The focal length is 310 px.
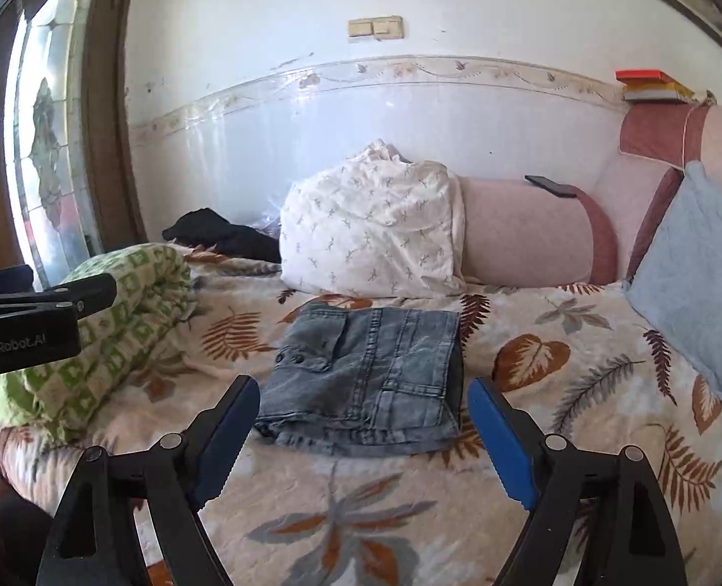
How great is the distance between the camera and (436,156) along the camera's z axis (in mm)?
815

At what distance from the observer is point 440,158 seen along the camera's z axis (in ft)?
2.68

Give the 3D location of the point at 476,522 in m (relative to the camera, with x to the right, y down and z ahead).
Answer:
(0.104, 0.205, 0.201)

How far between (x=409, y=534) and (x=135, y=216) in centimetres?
135.8

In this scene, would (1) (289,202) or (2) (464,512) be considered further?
(1) (289,202)

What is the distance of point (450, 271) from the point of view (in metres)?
0.55

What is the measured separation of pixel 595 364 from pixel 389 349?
1.068 ft

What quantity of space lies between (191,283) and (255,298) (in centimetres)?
15.1

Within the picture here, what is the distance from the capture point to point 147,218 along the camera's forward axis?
3.410 feet

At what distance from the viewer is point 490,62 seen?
647 millimetres

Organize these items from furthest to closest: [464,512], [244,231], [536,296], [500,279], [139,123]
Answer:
1. [139,123]
2. [244,231]
3. [500,279]
4. [536,296]
5. [464,512]

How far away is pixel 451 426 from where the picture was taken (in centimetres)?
27.1

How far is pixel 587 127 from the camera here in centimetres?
65.1

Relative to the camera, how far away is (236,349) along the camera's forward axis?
1.517ft

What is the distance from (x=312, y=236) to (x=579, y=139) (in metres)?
0.86

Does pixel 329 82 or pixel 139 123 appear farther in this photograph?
pixel 139 123

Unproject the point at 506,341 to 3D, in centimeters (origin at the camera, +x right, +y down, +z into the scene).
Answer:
(23.0, 7.7, 44.0)
